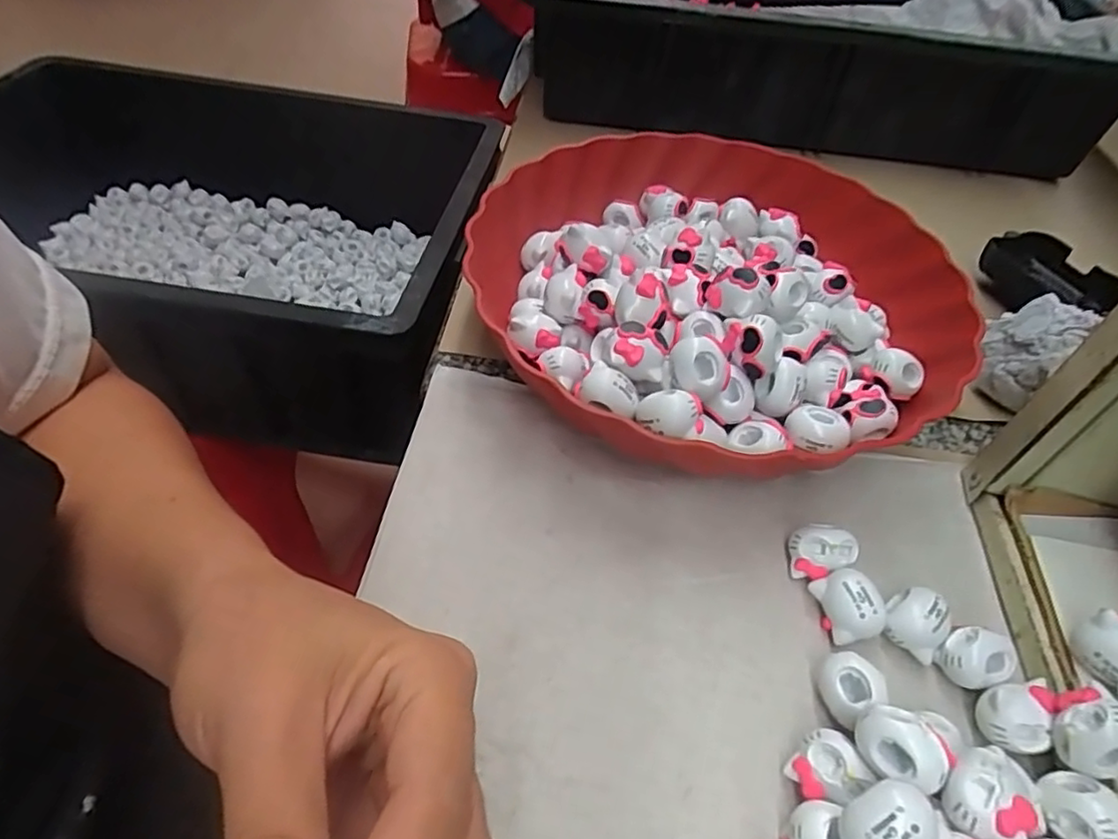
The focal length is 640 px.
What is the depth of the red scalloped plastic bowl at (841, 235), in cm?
33.3
